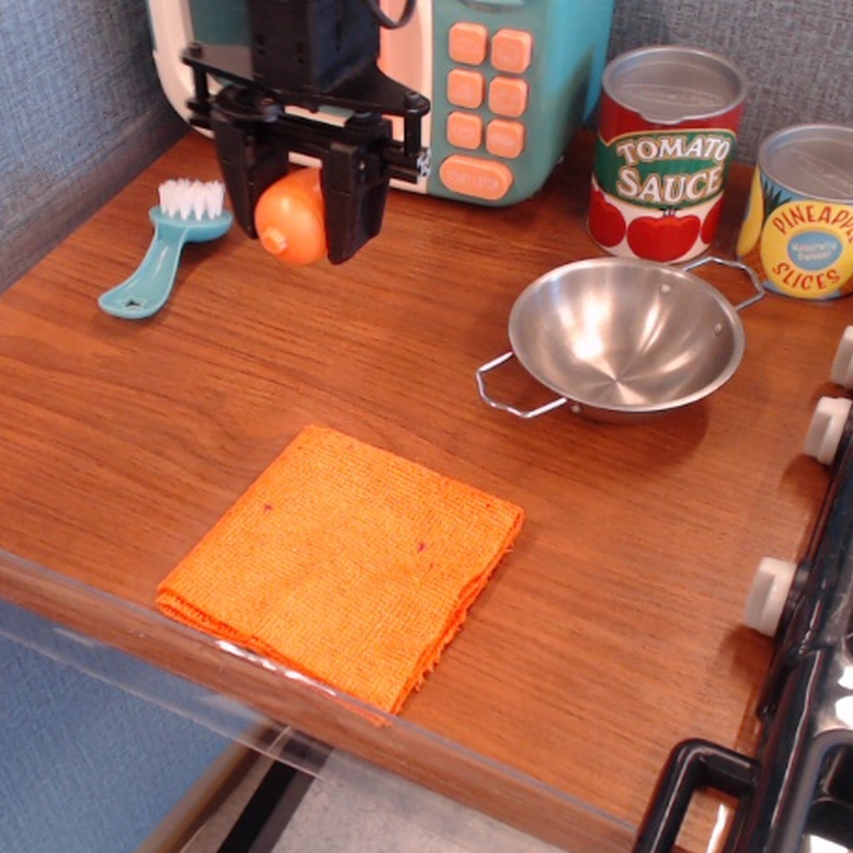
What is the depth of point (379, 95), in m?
0.395
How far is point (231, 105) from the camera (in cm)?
42.3
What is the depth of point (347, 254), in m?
0.433
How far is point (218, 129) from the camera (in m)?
0.425
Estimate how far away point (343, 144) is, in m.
0.407
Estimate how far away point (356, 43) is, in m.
0.405
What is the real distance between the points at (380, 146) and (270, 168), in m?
0.060
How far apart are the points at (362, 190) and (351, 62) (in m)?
0.046
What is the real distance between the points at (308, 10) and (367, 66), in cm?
4.2
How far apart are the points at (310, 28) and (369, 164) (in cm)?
4.9
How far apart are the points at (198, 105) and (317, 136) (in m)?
0.055
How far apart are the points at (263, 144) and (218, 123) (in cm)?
2.0
